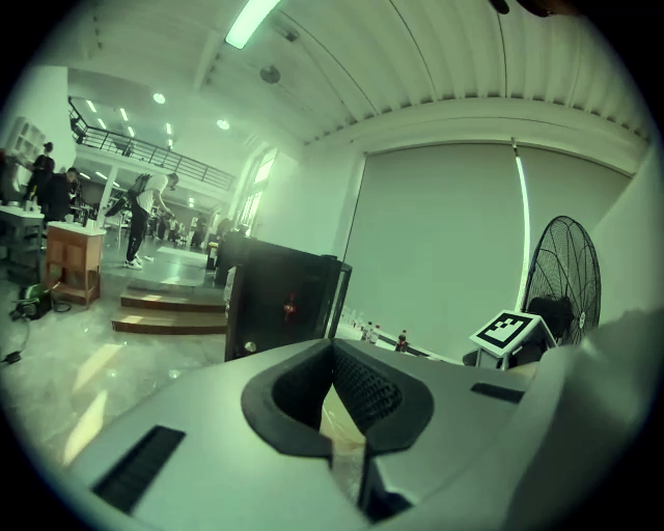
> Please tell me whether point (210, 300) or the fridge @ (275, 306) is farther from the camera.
point (210, 300)
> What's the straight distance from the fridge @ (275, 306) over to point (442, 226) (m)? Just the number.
1.70
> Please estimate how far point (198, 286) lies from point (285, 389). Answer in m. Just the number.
2.94
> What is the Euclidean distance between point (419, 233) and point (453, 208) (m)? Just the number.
0.46
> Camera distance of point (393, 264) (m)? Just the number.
1.71
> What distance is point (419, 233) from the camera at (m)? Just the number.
1.57
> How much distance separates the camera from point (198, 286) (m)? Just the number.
2.06
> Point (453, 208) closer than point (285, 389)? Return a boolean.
False
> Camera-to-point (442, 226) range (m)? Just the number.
1.42
